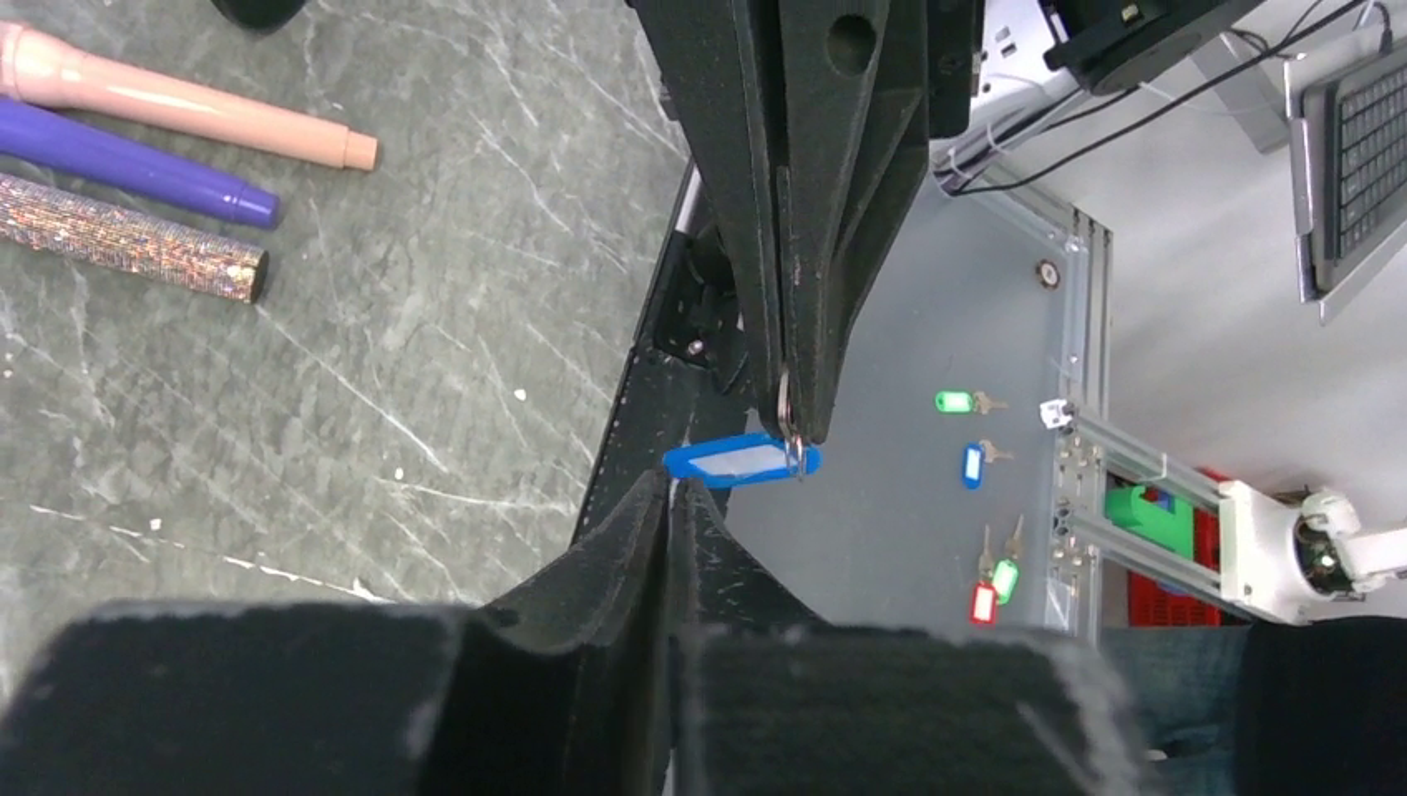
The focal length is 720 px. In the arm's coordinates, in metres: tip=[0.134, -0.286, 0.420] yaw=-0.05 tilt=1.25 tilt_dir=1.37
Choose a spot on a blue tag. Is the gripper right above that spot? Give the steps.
Blue tag: at (730, 463)
Spot straight below the gripper: (446, 596)
Gap right in the picture ~ 0.025 m
Gap up in the picture ~ 0.012 m
Picture right, in the arm's axes = (cos(yaw), sin(yaw)) = (cos(-0.05), sin(-0.05)) = (0.999, -0.050)
Picture up, in the arm's axes = (-sin(yaw), cos(yaw)) = (0.050, 0.999)
Move = gap right * picture right + gap up * picture up = 0.025 * (0.999, -0.050) + 0.012 * (0.050, 0.999) = (0.026, 0.011) m
Goal = tip + move = (0.134, -0.286) + (0.026, 0.011) = (0.160, -0.275) m
Distance to move = sqrt(0.026**2 + 0.011**2) = 0.028 m
Lined up (within 0.02 m)? 0.028 >= 0.02, so no
